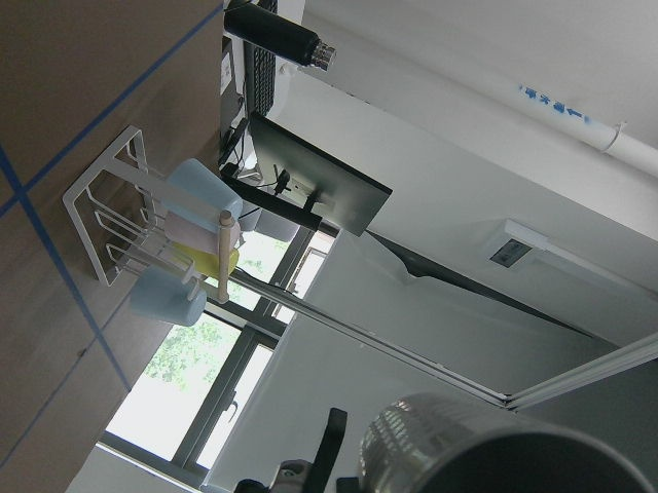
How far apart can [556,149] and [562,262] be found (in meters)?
0.600

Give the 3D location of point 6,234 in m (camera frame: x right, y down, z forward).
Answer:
(-0.318, -0.014, 0.469)

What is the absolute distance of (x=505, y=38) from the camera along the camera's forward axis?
2.476 meters

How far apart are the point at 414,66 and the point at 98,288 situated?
83.49 inches

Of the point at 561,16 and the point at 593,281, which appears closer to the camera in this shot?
the point at 561,16

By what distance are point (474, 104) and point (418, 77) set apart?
12.18 inches

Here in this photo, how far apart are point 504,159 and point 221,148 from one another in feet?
5.166

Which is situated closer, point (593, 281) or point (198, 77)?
point (198, 77)

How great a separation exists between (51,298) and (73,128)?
9.26 inches

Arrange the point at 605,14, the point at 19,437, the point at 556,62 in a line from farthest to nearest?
the point at 556,62
the point at 605,14
the point at 19,437

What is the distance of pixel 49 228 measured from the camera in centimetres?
53.4

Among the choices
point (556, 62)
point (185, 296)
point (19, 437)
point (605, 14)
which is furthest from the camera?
point (556, 62)

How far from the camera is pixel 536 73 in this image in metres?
2.531

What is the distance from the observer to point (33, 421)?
71.7cm

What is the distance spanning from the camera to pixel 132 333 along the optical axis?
960 millimetres

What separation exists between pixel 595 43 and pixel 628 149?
1.785ft

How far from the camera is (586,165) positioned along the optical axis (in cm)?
236.1

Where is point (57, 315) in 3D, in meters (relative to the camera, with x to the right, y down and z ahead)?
(-0.365, 0.089, 0.638)

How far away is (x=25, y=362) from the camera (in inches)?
24.13

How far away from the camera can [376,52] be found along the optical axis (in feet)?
7.946

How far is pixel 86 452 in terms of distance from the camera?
103.2 centimetres

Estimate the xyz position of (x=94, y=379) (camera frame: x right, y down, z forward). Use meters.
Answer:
(-0.430, 0.238, 0.872)

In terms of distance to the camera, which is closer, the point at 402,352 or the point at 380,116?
the point at 402,352
